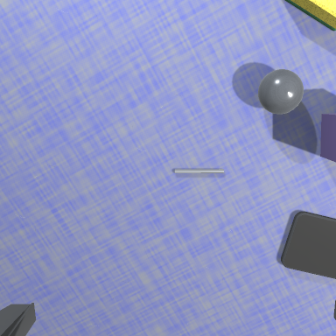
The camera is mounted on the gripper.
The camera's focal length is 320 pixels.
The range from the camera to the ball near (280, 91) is 0.283 m.
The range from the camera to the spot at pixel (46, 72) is 0.333 m.
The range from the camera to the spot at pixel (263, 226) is 0.353 m.
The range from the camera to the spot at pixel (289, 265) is 0.352 m.
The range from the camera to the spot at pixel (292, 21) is 0.309 m.
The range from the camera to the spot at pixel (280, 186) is 0.343 m.
